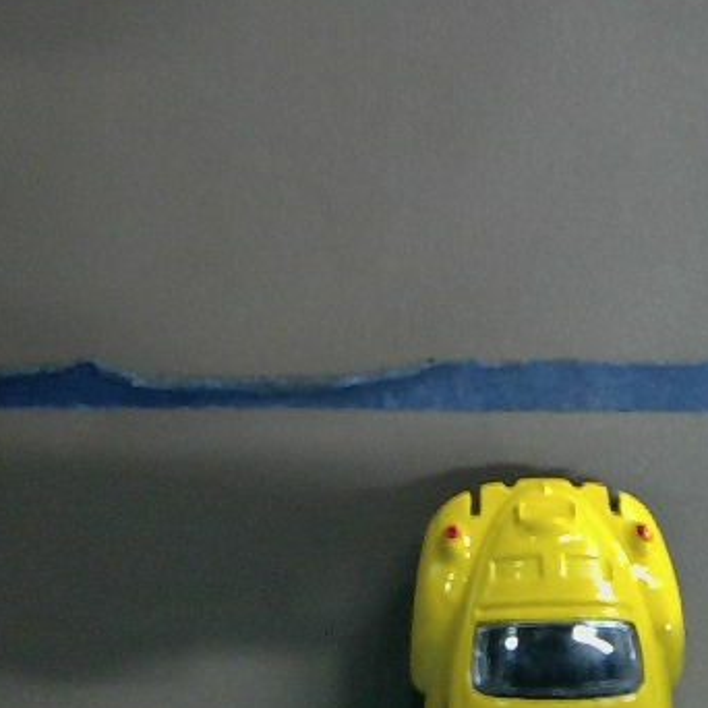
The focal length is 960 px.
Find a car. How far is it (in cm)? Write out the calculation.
Location: (549, 611)
Opposite edges: (415, 605), (680, 605)
Span in the image = 680 - 415 = 265 px
Actual span: about 4.4 cm
Distance = focal length * actual span / span in the image = 960 * 4.4 / 265 = 15.9 cm
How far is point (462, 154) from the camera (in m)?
0.18
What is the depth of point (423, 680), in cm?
15.6
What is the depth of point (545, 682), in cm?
14.5
